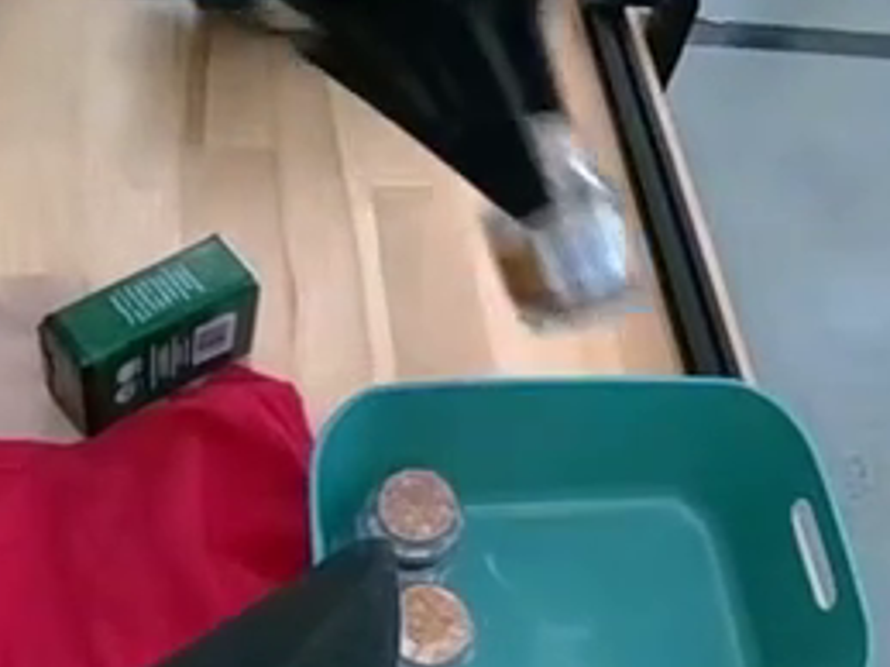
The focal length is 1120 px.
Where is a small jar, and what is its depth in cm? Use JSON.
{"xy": [414, 514], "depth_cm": 42.9}
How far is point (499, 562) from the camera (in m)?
0.49
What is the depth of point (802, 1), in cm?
264.8
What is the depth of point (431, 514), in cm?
43.1
